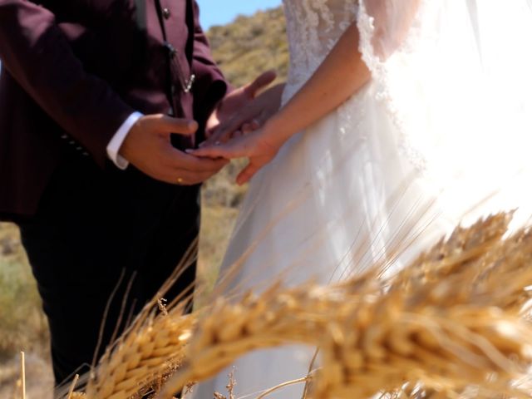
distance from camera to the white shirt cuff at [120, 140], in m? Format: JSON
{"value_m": 2.360}

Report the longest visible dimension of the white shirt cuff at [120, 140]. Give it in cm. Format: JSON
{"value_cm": 10.5}

